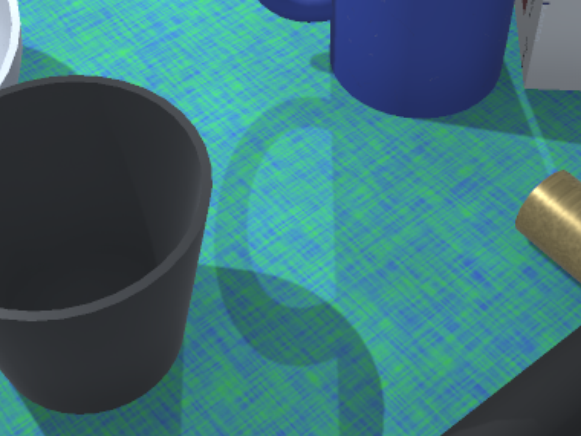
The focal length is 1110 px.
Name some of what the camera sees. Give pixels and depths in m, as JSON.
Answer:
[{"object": "cup", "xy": [63, 234], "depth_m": 0.385}]

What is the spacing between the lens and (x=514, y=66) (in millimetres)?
455

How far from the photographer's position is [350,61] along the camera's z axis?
0.432 m

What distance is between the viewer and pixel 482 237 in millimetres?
402

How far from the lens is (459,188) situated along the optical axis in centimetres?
41.6

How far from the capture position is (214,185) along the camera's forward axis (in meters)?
0.417

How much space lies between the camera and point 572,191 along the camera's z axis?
0.381 m
